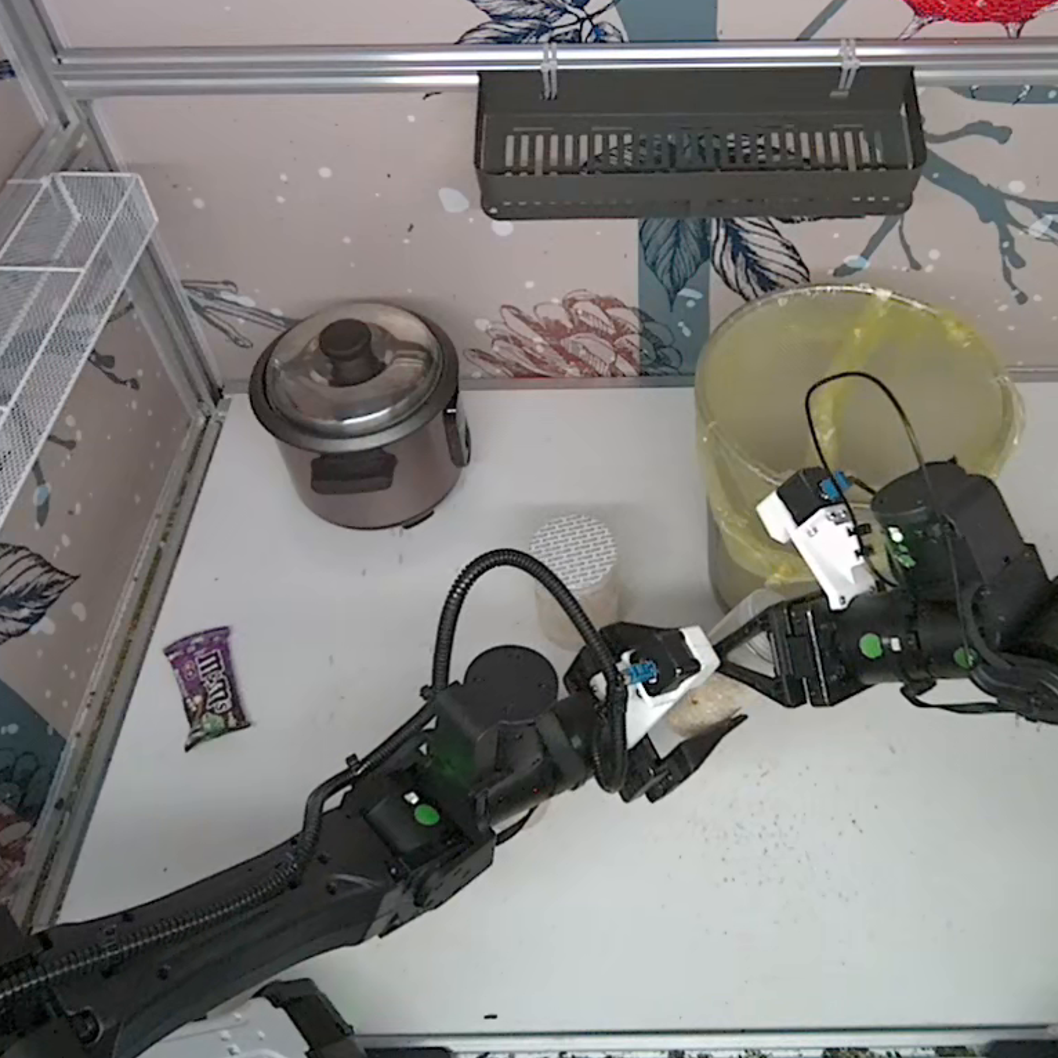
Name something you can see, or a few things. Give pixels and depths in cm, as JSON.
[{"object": "clear plastic jar lid", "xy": [959, 805], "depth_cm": 89.9}, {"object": "black hanging wire basket", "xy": [553, 147], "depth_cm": 95.6}, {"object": "purple M&M's candy packet", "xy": [203, 663], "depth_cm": 97.7}, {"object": "silver rice cooker", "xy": [359, 399], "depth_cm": 98.2}, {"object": "white wire mesh shelf", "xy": [80, 225], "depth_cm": 95.1}]
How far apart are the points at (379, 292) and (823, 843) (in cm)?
77.7
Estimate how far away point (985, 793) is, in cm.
91.2
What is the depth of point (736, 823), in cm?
89.0
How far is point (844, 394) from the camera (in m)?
0.98
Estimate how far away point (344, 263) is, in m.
1.15
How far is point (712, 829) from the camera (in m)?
0.89
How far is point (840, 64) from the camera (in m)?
0.93
